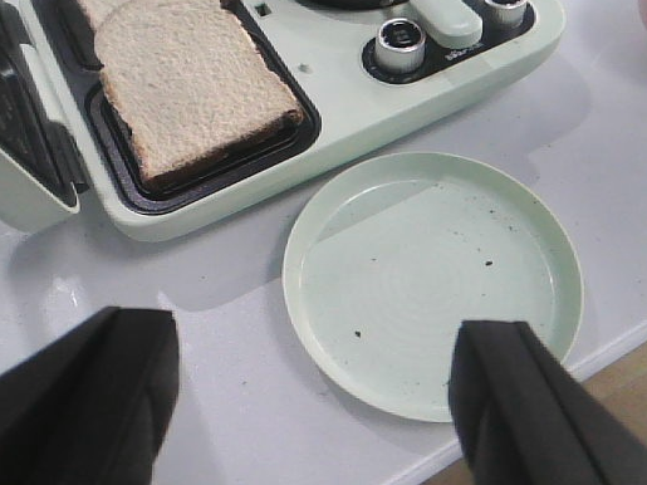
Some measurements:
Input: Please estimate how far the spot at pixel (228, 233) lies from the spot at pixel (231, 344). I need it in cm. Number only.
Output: 8.0
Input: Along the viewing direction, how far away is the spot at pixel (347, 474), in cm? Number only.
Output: 35.4
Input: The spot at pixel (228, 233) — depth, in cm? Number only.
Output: 42.7
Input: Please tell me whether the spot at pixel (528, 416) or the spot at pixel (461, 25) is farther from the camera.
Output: spot at pixel (461, 25)
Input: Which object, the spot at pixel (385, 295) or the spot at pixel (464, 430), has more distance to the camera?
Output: spot at pixel (385, 295)
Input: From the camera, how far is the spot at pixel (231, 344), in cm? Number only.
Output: 39.1
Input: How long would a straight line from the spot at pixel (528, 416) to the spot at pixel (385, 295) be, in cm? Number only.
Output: 31.4
